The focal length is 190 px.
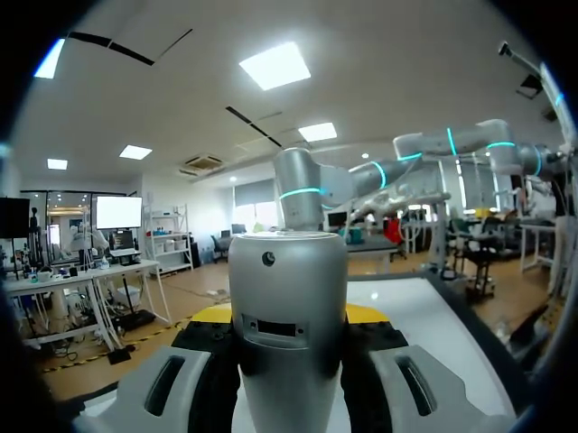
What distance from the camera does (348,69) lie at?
153.8 cm

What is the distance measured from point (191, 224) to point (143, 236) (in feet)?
5.26

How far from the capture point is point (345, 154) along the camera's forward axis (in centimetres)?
420.9

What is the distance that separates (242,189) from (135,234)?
11.787 feet

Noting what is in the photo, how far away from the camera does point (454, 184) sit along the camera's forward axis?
3.92 metres

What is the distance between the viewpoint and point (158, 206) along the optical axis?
4057mm

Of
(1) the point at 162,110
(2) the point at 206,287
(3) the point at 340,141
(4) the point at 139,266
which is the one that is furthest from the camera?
(3) the point at 340,141

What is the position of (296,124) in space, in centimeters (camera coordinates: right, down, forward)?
(5.4, -164.2, 289.3)

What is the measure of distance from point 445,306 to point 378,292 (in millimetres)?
253

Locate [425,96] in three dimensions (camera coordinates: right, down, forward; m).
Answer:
(1.878, -1.810, 1.763)

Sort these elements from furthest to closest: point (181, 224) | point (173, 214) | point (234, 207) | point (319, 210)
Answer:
1. point (234, 207)
2. point (181, 224)
3. point (173, 214)
4. point (319, 210)

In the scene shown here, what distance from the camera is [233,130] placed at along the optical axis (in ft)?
9.15

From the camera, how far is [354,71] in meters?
1.57

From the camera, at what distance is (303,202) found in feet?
1.36

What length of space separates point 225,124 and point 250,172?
2.42 meters

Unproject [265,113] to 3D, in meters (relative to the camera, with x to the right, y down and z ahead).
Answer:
(-0.399, -1.604, 2.436)

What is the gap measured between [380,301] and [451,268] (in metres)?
2.04

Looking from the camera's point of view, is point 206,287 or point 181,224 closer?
point 206,287

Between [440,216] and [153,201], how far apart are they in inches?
226.01

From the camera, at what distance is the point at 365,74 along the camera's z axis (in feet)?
5.27

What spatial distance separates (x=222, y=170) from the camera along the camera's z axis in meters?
4.66

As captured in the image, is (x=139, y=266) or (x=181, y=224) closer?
(x=139, y=266)

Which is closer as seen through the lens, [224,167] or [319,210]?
[319,210]
